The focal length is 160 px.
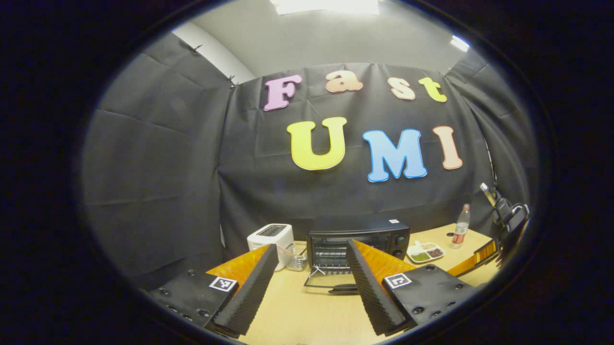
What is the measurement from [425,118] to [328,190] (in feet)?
2.776

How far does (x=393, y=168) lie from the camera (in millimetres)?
746

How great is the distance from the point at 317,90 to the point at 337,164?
62.0 centimetres

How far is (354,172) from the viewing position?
2.605 feet

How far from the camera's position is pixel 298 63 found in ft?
7.038

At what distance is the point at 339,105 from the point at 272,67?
2.464 m

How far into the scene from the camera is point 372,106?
2.670 ft

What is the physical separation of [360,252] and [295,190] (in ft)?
2.458

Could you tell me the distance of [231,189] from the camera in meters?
0.916

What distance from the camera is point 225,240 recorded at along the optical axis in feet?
2.939

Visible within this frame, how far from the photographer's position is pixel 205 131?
31.98 inches

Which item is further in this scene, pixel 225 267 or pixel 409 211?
pixel 409 211

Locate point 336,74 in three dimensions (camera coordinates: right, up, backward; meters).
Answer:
(0.222, 0.866, -0.912)

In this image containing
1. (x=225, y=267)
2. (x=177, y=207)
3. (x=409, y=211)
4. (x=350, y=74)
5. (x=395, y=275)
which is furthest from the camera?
(x=350, y=74)

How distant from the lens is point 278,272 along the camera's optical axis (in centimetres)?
50.0

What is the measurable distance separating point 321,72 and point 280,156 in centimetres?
84.4

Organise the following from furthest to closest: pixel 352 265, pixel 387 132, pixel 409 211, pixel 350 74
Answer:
pixel 350 74 > pixel 387 132 > pixel 409 211 > pixel 352 265

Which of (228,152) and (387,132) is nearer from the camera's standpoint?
(387,132)

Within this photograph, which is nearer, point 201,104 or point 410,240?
point 410,240

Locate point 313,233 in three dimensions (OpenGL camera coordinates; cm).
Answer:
(2.3, -22.5, -48.8)

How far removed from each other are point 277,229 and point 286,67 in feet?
10.210

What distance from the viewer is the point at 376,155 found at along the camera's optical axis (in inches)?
30.65

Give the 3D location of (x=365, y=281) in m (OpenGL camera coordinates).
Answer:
(0.038, -0.080, -0.072)
